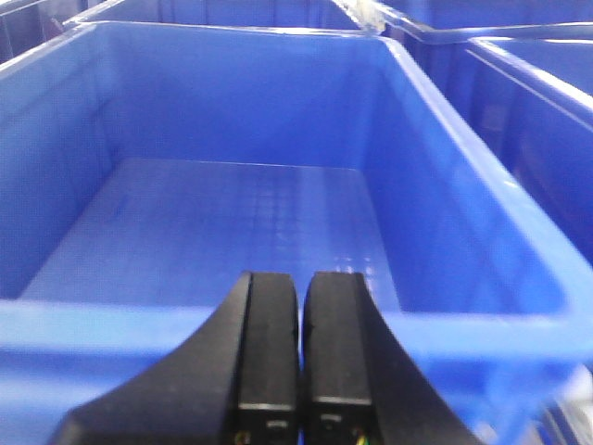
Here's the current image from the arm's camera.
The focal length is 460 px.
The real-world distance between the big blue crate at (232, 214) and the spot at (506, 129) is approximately 29.0 centimetres.
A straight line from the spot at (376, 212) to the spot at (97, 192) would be 29.2 centimetres long.
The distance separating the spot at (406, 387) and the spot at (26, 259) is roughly 36.8 centimetres.
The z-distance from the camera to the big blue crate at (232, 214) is 46.5 centimetres.
